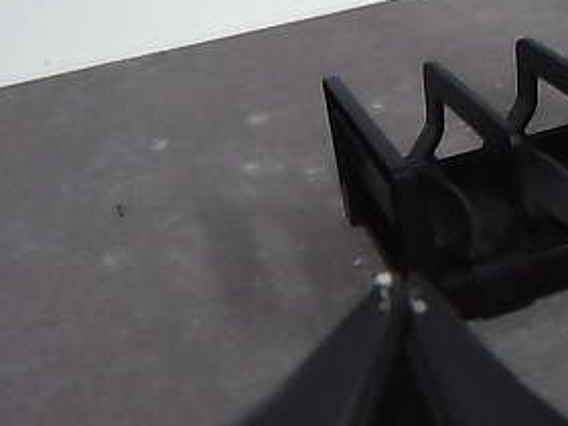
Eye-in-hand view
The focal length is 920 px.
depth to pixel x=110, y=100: 702 mm
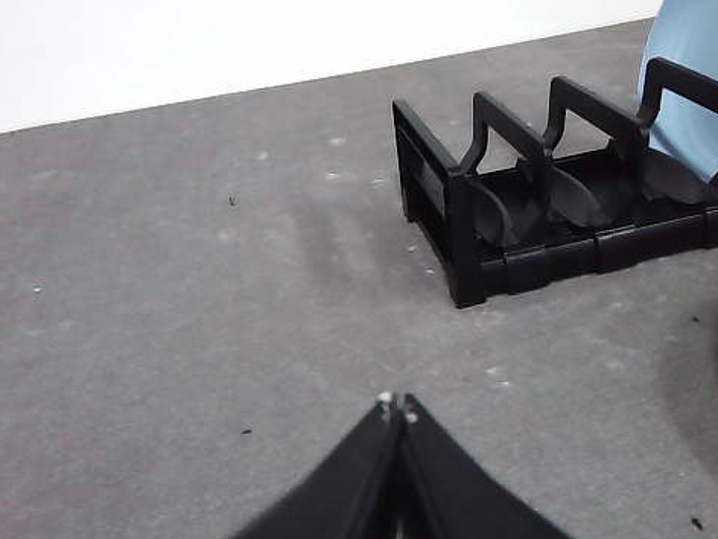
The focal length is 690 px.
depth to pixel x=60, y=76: 723 mm
